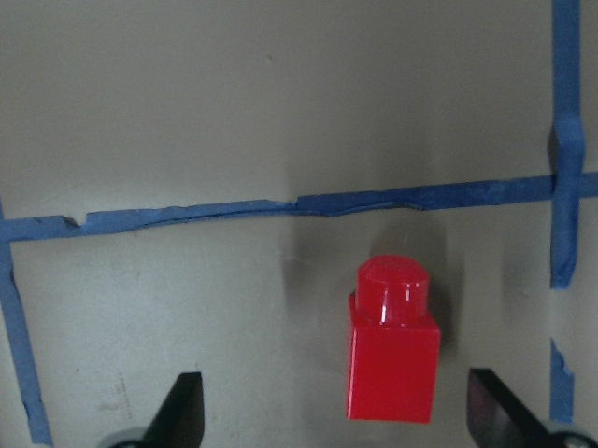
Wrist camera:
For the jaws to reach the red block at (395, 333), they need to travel 21 millimeters to the right, 22 millimeters up and 8 millimeters back.
